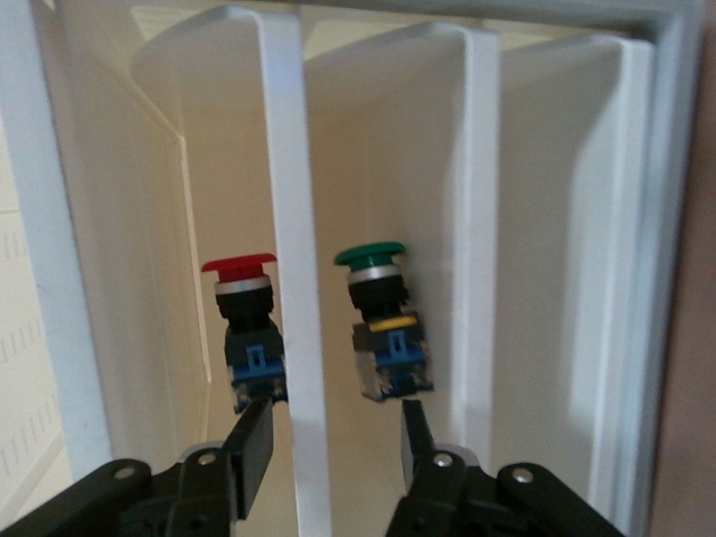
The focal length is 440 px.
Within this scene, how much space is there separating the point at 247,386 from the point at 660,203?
184 millimetres

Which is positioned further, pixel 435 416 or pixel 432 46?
pixel 435 416

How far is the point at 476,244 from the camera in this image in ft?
0.51

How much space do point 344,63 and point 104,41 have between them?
84mm

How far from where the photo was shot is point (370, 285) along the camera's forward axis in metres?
0.22

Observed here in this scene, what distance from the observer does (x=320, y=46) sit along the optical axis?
163 millimetres

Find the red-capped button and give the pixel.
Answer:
(244, 318)

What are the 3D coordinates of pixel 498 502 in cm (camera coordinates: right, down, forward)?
(3.4, 5.7, 10.6)

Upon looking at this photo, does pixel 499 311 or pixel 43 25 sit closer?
pixel 43 25

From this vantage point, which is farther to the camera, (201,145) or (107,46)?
(201,145)

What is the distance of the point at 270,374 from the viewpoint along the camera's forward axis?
0.18m

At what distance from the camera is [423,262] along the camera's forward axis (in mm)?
206

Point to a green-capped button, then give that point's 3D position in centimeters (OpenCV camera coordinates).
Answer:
(380,324), at (0.9, 2.5, 21.3)

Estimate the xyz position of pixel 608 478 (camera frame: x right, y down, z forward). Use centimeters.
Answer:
(11.3, 9.4, 19.7)

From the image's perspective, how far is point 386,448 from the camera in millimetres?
267

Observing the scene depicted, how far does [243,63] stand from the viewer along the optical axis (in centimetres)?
17.6

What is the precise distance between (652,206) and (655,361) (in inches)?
2.60

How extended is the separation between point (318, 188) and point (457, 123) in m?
0.22

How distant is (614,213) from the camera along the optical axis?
0.584 ft
